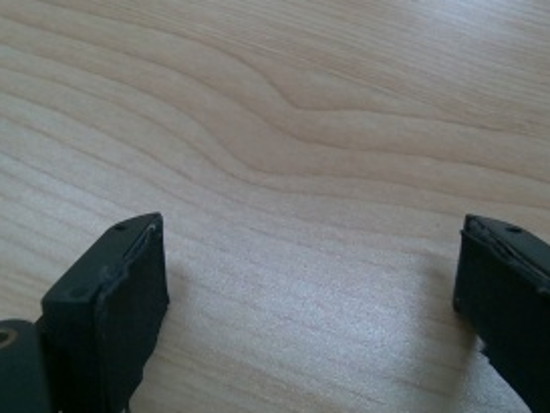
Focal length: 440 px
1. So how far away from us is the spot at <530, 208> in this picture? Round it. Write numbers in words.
Twelve centimetres
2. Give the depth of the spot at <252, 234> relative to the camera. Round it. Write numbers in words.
Eleven centimetres
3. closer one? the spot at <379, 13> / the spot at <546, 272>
The spot at <546, 272>
